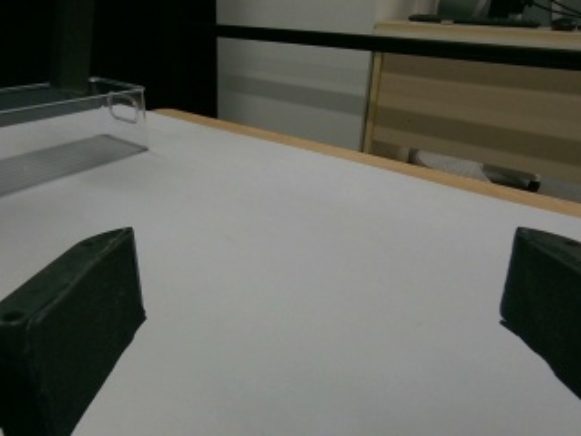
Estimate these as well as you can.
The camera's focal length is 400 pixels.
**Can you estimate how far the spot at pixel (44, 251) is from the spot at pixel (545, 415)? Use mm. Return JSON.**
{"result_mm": 319}

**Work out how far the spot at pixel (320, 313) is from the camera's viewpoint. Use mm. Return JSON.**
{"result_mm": 237}

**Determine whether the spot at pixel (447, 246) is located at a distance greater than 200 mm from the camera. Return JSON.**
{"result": true}

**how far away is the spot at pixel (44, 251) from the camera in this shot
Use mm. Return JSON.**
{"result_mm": 283}

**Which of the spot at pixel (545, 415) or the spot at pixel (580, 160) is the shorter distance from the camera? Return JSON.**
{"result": "spot at pixel (545, 415)"}

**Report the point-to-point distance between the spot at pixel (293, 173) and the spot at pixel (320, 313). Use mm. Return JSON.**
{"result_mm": 219}

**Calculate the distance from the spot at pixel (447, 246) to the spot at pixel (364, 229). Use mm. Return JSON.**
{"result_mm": 66}

